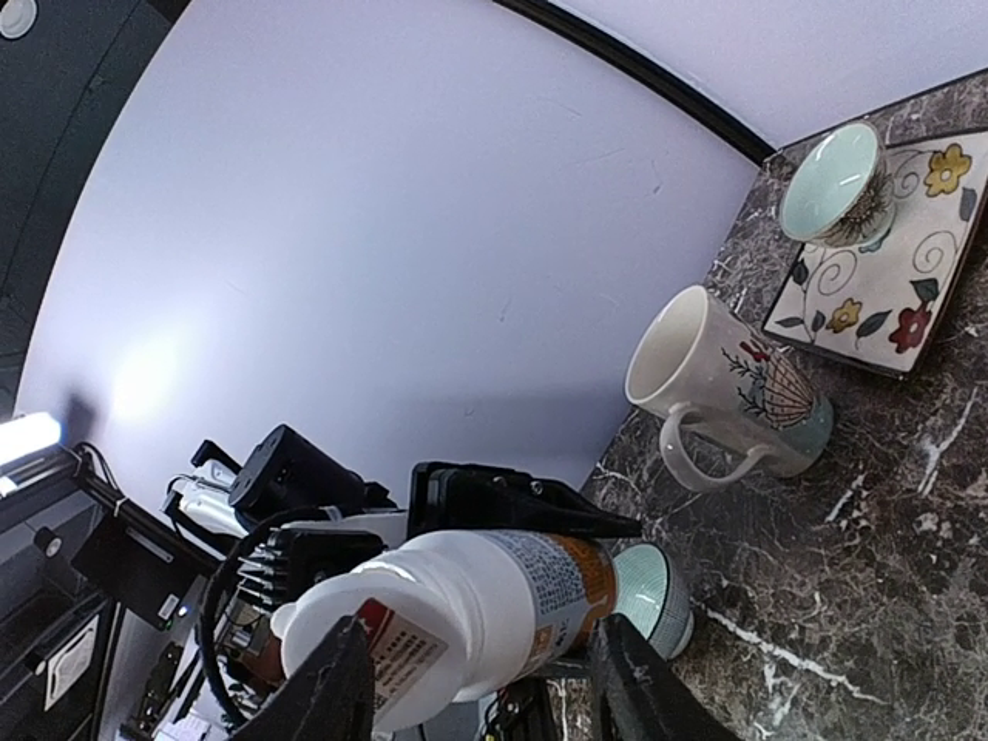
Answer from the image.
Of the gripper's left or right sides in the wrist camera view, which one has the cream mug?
Right
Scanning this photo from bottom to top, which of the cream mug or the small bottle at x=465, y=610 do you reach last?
The cream mug
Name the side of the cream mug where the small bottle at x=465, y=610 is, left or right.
Left
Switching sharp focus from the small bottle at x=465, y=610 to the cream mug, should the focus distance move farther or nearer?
Farther
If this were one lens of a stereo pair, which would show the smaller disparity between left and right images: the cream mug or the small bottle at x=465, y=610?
The cream mug
